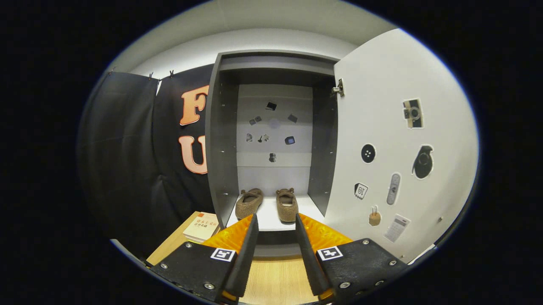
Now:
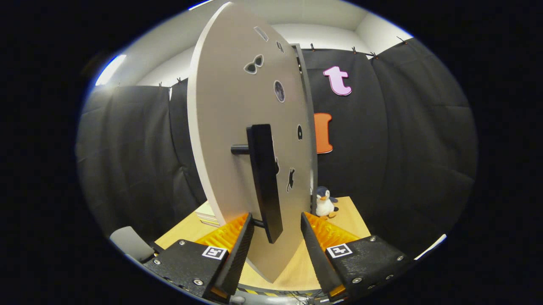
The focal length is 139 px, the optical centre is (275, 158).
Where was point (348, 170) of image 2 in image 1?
hidden
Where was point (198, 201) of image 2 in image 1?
[180, 216]
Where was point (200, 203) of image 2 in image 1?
[183, 218]
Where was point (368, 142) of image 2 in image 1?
hidden
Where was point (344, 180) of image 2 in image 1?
hidden
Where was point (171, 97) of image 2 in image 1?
[159, 91]
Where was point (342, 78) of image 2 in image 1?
hidden
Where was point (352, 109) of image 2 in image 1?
hidden
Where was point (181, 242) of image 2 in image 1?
on the gripper
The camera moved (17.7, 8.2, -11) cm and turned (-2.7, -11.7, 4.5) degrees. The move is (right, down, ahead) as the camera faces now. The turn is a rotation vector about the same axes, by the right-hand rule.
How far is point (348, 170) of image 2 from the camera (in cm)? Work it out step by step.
In image 1: hidden, so can't triangulate
Depth by eye ≈ 83.3 cm
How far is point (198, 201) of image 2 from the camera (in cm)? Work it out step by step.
In image 1: (180, 216)
Lens distortion: too large to triangulate
Depth by eye ≈ 112.3 cm
